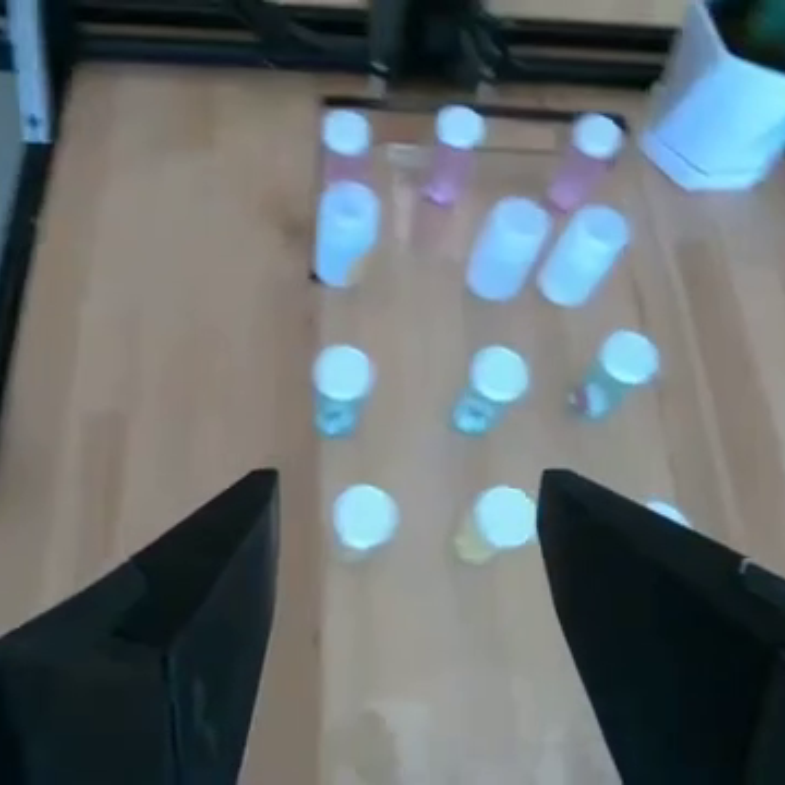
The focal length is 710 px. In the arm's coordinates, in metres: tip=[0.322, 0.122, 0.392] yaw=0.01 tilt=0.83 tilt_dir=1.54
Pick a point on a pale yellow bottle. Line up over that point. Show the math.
Pale yellow bottle: pixel (496, 530)
Going straight down, the gripper lands at: (326, 669)
Gap right in the image ≈ 0.072 m
Gap up in the image ≈ 0.052 m
Image right, in the arm's axes = (cos(yaw), sin(yaw)) = (cos(0.01), sin(0.01)) = (1.000, 0.010)
Image up, in the arm's axes = (-sin(yaw), cos(yaw)) = (-0.010, 1.000)
Move = gap right × image right + gap up × image up = 0.072 × (1.000, 0.010) + 0.052 × (-0.010, 1.000) = (0.071, 0.053) m
Goal = tip + move = (0.322, 0.122) + (0.071, 0.053) = (0.393, 0.175) m
Length of the move = √(0.071² + 0.053²) = 0.089 m
Lined up before the move (within 0.02 m)? 0.089 ≥ 0.02, so no
